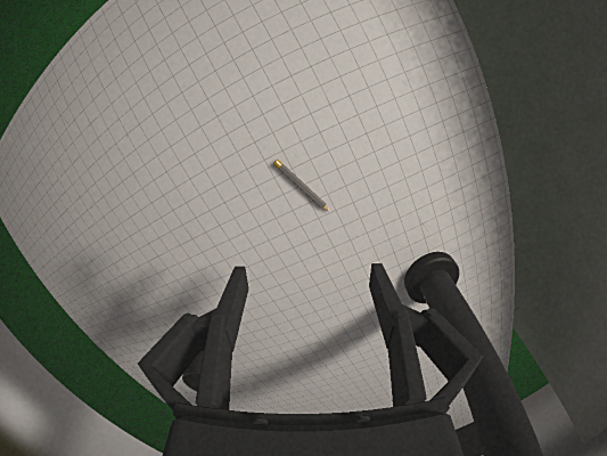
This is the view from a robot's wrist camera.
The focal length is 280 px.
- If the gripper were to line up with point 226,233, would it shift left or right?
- Left.
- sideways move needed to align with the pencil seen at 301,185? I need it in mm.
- Left: 6 millimeters.
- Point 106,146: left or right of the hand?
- Left.
